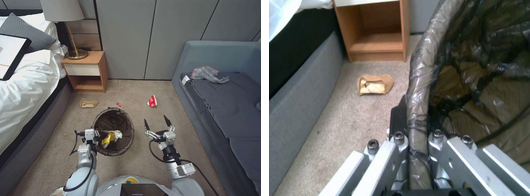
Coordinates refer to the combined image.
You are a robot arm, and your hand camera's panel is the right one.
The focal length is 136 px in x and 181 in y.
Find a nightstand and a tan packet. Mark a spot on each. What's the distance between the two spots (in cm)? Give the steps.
Nightstand: at (378, 46), depth ≈ 94.4 cm
Tan packet: at (375, 84), depth ≈ 73.7 cm
Difference in the image plane ≈ 21.9 cm
Depth difference = 94.4 - 73.7 = 20.7 cm
Total distance = √(difference in the image plane² + depth difference²) = √(21.9² + 20.7²) = 30.1 cm
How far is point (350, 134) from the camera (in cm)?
60.8
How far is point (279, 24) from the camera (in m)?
0.426
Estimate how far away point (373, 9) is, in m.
1.073
